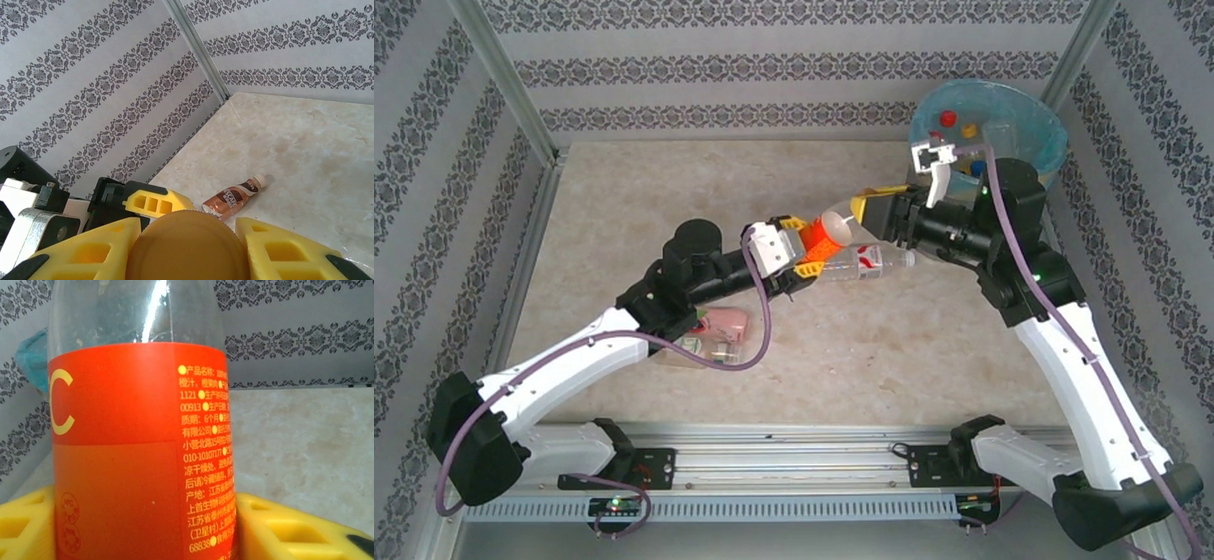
shift to point the gripper at the orange label located at (139, 445) (m; positive means right and up) ... (-0.003, 0.037)
the orange label located at (139, 445) depth value (m) ... 0.062
